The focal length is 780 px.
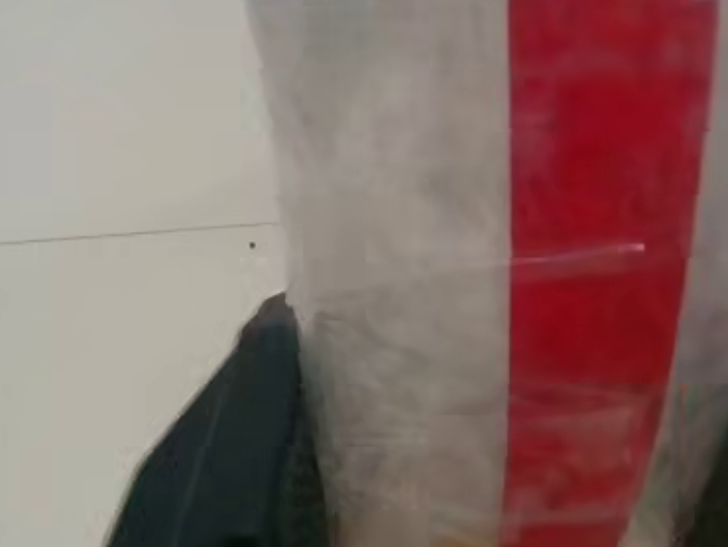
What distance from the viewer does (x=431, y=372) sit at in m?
0.06

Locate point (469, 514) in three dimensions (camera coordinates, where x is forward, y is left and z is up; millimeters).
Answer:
(68, -9, -21)

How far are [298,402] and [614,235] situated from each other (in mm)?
30

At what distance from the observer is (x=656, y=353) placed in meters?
0.06

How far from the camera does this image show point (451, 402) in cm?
6.3

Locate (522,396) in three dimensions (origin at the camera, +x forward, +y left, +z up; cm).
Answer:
(6.1, -1.2, -1.0)

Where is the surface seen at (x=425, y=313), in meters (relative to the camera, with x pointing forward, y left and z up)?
(0.061, -0.005, -0.003)

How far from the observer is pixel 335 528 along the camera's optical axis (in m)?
0.07

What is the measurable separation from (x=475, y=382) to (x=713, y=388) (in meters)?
0.02

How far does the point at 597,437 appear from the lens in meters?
0.06

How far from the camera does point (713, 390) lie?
6.3 cm

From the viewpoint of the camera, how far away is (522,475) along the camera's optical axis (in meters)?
0.06

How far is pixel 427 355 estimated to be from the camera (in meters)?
0.06

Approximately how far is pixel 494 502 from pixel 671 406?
17 mm

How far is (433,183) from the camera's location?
5.8 centimetres

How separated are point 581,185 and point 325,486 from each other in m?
0.04
